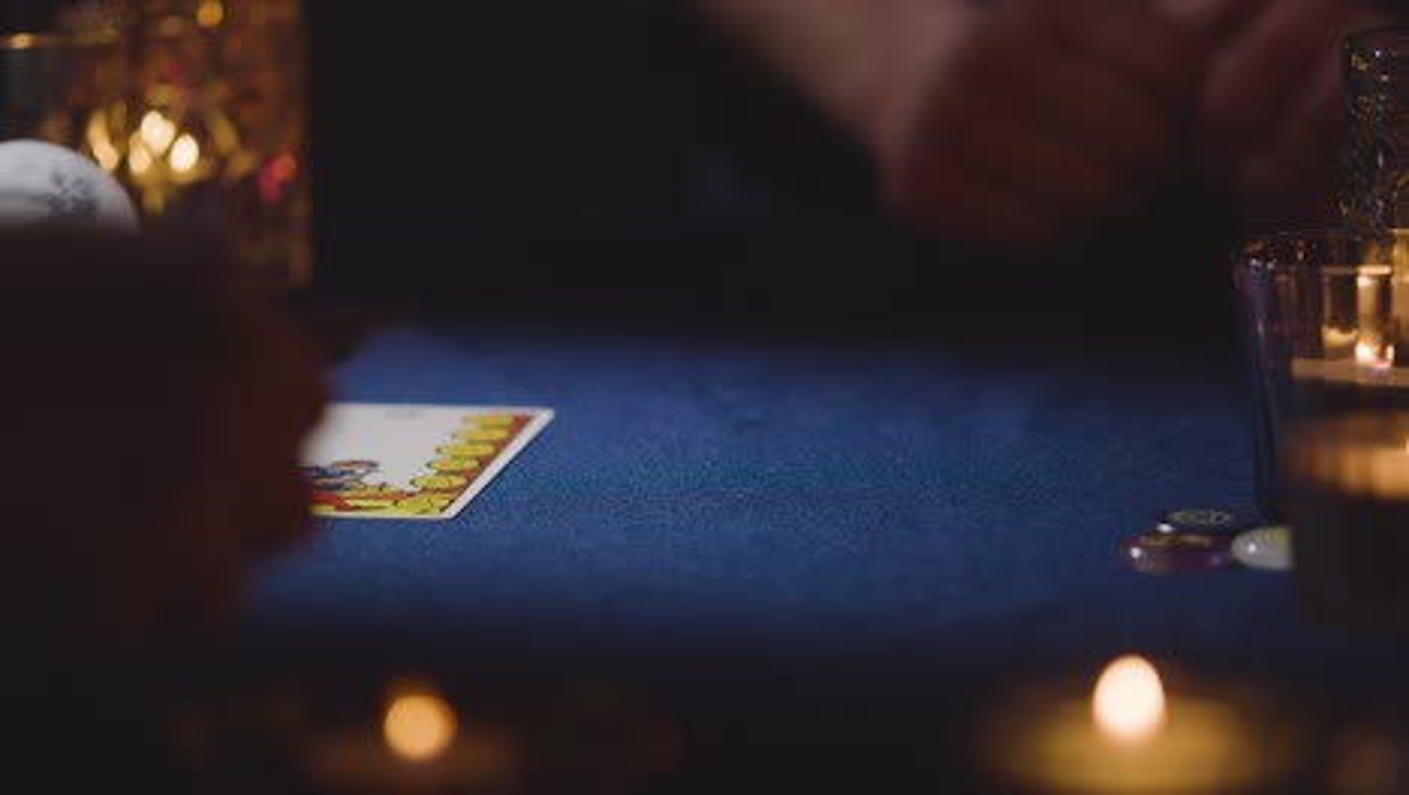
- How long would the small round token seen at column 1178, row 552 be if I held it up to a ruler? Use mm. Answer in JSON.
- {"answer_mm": 35}
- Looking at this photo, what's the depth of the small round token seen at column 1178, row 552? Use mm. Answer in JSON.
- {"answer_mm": 1059}
